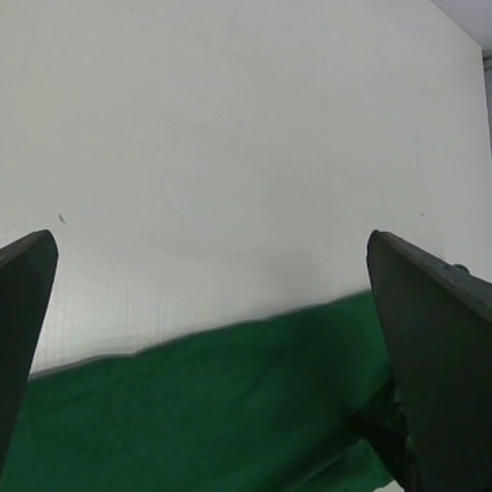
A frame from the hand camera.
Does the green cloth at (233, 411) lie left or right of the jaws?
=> right
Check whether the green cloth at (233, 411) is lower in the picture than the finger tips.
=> yes
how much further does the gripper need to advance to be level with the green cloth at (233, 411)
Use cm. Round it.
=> 4
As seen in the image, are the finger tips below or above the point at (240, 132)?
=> below
